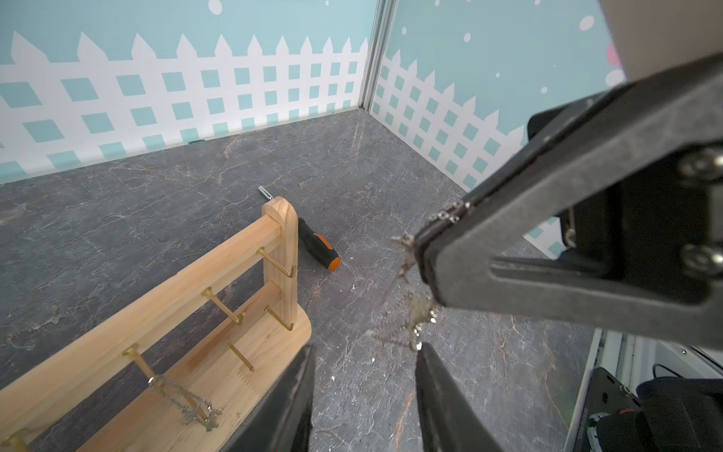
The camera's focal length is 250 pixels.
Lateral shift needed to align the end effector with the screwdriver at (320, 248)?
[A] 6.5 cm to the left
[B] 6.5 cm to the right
A
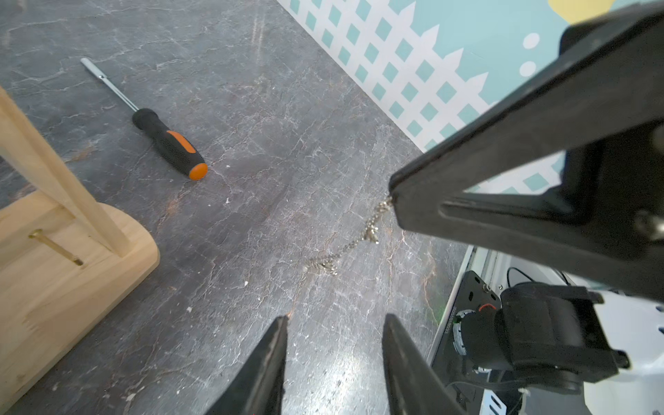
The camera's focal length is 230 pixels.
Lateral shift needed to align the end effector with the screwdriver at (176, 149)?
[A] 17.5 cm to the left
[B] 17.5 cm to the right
A
